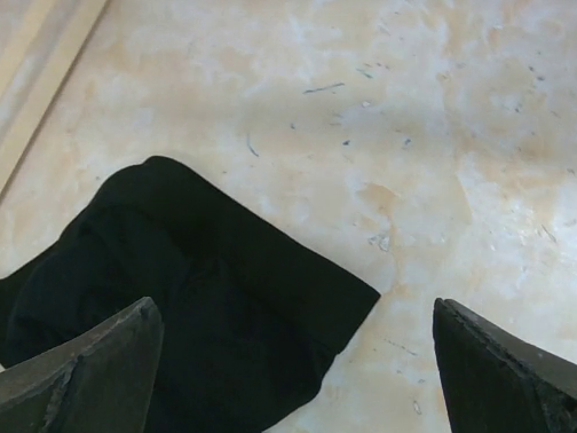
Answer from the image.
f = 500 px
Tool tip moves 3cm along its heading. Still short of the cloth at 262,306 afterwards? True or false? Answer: true
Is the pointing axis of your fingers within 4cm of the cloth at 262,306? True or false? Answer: false
